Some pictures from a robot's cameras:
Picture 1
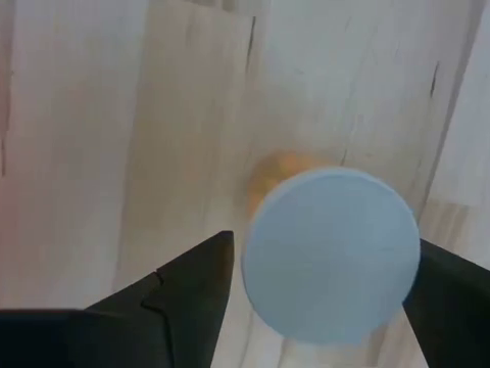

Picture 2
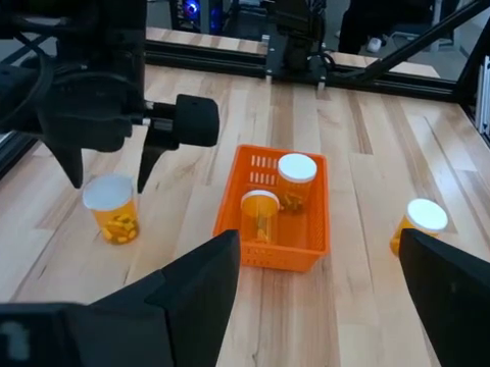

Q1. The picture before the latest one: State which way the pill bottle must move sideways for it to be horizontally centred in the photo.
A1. left

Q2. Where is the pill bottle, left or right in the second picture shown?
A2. left

